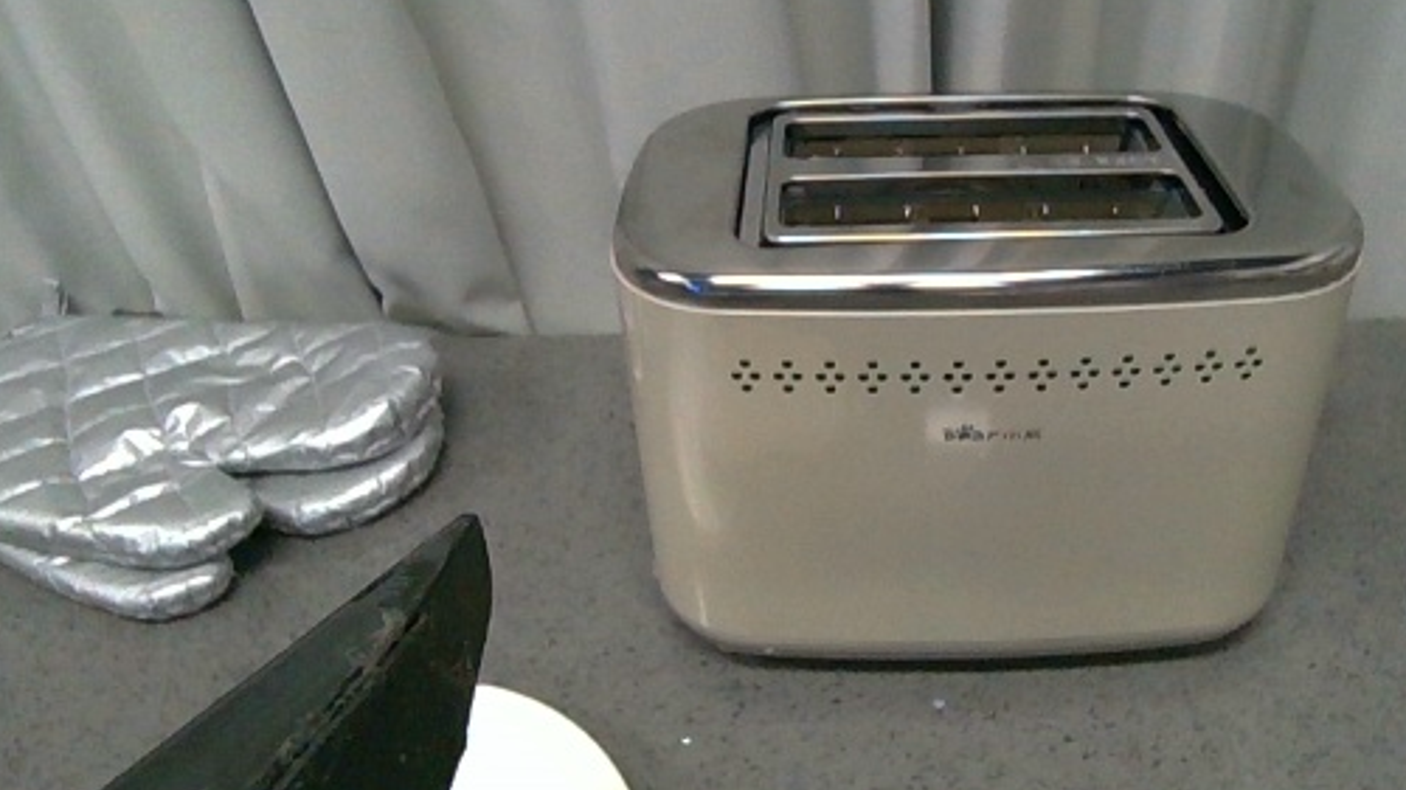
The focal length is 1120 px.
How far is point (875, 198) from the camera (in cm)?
39.2
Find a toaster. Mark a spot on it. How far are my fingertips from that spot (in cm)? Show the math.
Where the fingertips would meet: pixel (924, 545), depth ≈ 10.0 cm
Toaster: pixel (982, 364), depth ≈ 34.9 cm
Ahead = object depth - fingertip depth = 34.9 - 10.0 = 24.9 cm
Right of the fingertips ≈ 3.8 cm
Down from the fingertips ≈ -0.1 cm
Total distance = √(ahead² + right² + down²) = √(24.9² + 3.8² + (-0.1)²) = 25.2 cm
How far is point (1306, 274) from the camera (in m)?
0.347
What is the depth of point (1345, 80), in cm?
62.3
